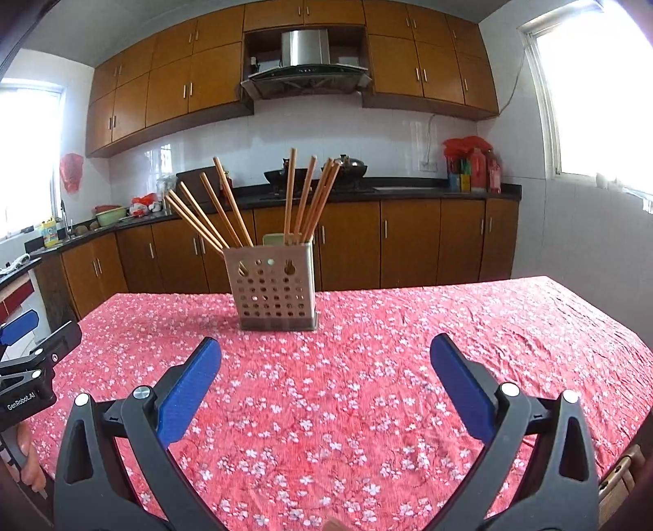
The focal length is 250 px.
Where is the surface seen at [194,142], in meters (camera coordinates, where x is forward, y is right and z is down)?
(1.744, -1.120, -1.045)

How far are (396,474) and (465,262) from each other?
1.721 metres

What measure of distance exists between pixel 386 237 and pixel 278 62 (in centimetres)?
168.9

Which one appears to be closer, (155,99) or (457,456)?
(457,456)

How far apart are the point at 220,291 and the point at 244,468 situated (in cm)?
152.6

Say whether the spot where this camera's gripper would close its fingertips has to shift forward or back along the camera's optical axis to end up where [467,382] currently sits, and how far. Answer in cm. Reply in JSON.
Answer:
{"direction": "back", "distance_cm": 5.7}

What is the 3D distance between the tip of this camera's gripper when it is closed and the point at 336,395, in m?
0.169

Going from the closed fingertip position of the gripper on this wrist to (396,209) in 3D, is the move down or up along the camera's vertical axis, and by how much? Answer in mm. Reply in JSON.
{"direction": "up", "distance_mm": 375}

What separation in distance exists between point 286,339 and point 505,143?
85.91 inches

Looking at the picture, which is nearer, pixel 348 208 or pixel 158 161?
pixel 348 208

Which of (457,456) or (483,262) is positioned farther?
(483,262)

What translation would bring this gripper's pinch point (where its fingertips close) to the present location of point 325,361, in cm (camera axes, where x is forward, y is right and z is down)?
(18.9, -0.1, 9.0)

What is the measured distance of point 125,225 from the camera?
1.367m

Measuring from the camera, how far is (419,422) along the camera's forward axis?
0.680ft

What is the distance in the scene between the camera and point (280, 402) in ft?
0.813

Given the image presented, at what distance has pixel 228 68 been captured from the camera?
1257 mm

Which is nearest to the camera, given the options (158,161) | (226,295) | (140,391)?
(140,391)

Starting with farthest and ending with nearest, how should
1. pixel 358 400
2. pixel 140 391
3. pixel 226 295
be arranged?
1. pixel 226 295
2. pixel 358 400
3. pixel 140 391

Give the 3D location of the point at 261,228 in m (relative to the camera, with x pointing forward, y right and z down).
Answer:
(1.448, -0.382, -0.218)

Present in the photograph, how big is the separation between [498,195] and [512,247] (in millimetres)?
443

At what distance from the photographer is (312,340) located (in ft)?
1.201

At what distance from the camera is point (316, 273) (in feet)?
5.120

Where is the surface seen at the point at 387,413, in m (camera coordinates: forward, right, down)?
(0.226, 0.064, 0.154)

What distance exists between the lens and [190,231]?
1416mm

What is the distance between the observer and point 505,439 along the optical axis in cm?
4.1

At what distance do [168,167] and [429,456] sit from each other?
2.429 m

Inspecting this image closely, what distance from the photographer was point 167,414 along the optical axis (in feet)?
0.198
